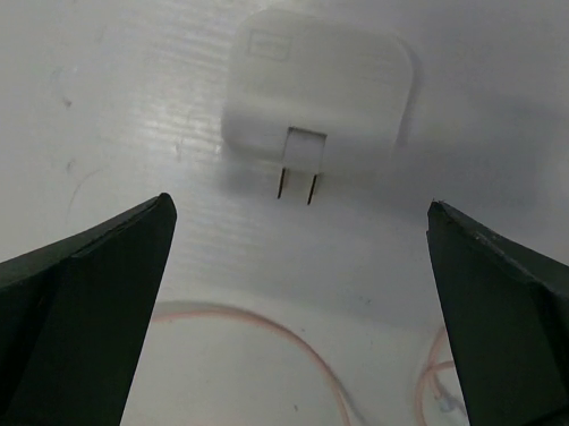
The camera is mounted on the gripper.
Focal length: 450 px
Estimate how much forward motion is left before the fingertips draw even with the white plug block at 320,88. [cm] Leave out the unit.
3.8

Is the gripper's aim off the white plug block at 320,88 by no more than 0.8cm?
Nope

